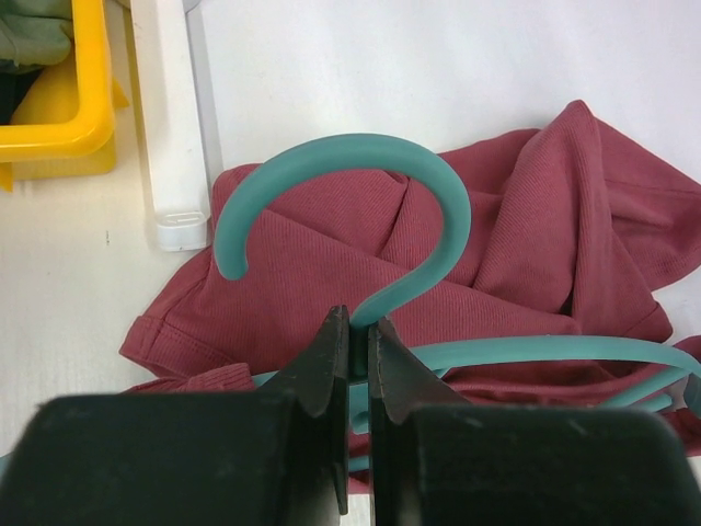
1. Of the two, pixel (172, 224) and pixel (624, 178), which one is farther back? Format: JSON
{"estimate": "pixel (624, 178)"}
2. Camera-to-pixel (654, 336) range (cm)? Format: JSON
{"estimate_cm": 26.9}
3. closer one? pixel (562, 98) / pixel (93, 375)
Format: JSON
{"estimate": "pixel (93, 375)"}
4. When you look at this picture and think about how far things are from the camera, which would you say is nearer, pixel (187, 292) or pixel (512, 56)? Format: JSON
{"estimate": "pixel (187, 292)"}
